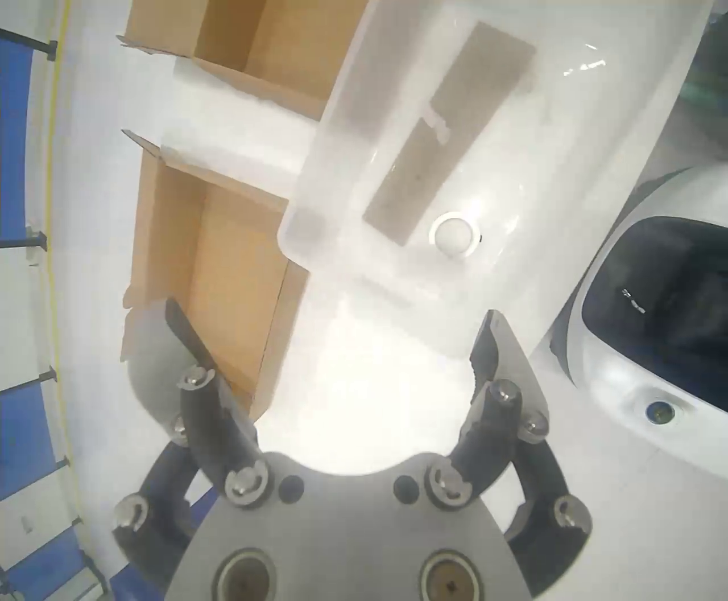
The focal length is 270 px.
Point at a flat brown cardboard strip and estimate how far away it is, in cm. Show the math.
Location: (449, 125)
Opposite edges: (422, 119), (469, 147)
Apparent size = √((469 - 422)² + (147 - 119)²) = 55 px
Actual size ≈ 5.6 cm
Depth = focal length · actual size / apparent size = 270 · 5.6 / 55 = 27.5 cm
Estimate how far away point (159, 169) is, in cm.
34.8
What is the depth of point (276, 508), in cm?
5.7
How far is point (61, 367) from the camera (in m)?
2.595
